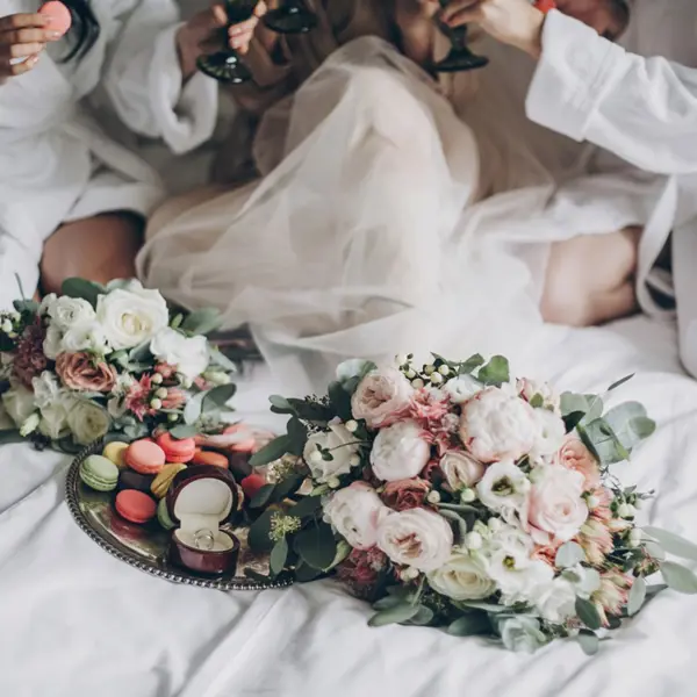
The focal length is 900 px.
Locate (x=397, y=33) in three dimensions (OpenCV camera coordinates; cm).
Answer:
(7, -45, 129)

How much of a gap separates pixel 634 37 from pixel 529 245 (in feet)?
1.08

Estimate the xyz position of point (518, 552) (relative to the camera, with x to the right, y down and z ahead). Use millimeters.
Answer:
(125, 150, 664)

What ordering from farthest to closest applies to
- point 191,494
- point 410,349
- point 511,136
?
1. point 511,136
2. point 410,349
3. point 191,494

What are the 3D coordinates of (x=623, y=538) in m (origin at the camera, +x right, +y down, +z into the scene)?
(0.22, 0.15, 0.73)

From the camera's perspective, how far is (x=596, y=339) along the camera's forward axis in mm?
1188

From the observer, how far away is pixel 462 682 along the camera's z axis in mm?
675

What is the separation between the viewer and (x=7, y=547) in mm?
792

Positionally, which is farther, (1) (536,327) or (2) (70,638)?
(1) (536,327)

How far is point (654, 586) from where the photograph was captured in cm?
77

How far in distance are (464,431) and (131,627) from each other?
0.31 metres

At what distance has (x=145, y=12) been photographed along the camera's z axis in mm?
1242

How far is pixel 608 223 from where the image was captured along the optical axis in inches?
48.7

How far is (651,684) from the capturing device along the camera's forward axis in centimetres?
68

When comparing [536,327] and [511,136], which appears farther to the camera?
[511,136]

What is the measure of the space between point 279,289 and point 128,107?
36 cm

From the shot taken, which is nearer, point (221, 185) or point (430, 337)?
point (430, 337)

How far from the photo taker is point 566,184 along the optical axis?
132 cm

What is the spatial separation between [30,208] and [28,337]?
0.98 feet

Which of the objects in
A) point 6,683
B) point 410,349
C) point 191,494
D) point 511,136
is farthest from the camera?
point 511,136

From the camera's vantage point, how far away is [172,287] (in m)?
1.23

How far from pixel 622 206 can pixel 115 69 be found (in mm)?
727

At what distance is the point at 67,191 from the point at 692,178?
0.84 meters
